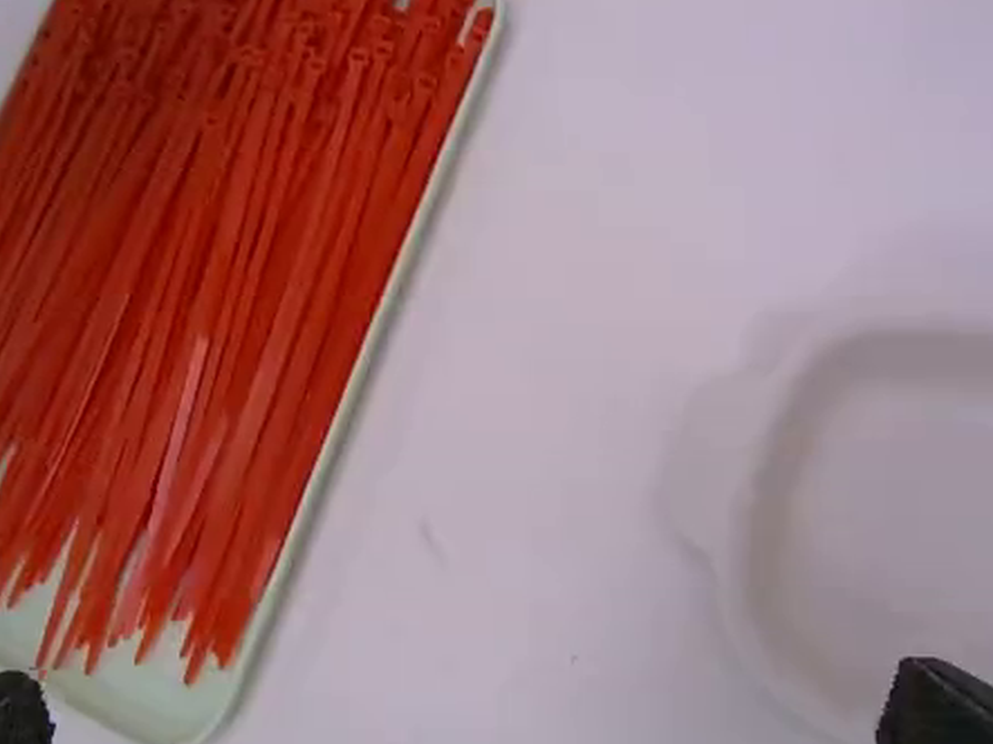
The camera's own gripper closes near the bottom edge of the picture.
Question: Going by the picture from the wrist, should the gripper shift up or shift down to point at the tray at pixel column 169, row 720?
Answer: Down

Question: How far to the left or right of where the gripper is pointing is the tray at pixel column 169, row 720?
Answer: 12.4cm to the left

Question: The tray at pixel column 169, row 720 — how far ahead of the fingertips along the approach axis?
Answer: Around 19.7cm

